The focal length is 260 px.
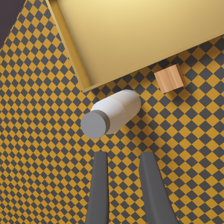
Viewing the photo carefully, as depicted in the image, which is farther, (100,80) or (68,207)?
(68,207)

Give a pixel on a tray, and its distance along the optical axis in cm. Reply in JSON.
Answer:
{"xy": [140, 29], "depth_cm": 35.0}

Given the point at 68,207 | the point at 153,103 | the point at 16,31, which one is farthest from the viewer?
the point at 68,207

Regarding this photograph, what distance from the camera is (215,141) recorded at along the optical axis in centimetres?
35.2

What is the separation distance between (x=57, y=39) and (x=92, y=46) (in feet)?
0.206

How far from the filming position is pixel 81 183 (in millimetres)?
449

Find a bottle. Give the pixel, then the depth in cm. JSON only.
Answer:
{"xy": [110, 114], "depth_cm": 28.6}

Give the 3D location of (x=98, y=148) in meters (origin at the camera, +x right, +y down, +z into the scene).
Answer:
(-0.023, 0.061, 0.421)

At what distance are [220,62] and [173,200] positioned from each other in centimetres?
21.2

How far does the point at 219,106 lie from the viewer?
13.38 inches

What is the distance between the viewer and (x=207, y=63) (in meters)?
0.333

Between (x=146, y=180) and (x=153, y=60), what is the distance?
23.9 cm

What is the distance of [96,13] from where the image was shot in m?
0.367

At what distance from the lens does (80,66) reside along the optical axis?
1.260ft

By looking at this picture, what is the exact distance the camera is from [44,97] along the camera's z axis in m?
0.435

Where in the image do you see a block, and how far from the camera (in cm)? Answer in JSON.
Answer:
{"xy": [170, 78], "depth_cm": 32.6}

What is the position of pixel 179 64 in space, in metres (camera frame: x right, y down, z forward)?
(0.090, -0.063, 0.346)

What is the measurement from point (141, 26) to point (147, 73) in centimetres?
6.3

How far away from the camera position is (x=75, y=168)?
17.57 inches

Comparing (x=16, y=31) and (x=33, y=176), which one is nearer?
(x=16, y=31)
